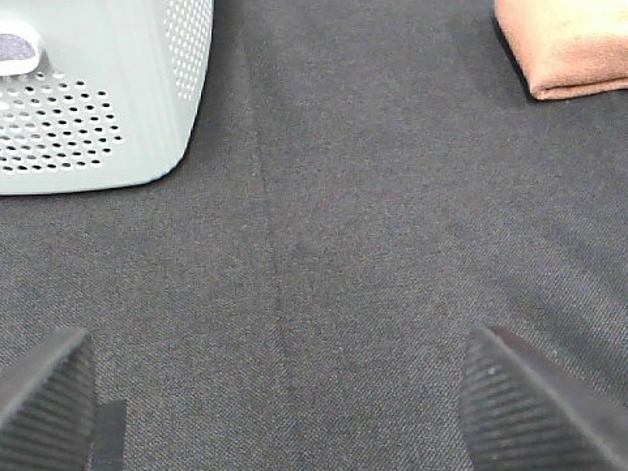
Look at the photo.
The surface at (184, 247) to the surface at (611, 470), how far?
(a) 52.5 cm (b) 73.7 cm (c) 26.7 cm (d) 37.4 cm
(d) 37.4 cm
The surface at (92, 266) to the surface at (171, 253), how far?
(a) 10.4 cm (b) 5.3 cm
(b) 5.3 cm
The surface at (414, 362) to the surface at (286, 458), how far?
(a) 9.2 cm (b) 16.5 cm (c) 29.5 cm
(a) 9.2 cm
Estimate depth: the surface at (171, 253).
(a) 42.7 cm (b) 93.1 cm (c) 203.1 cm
(a) 42.7 cm
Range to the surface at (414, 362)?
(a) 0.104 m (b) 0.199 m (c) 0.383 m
(c) 0.383 m
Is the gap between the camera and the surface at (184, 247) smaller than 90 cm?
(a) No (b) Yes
(b) Yes
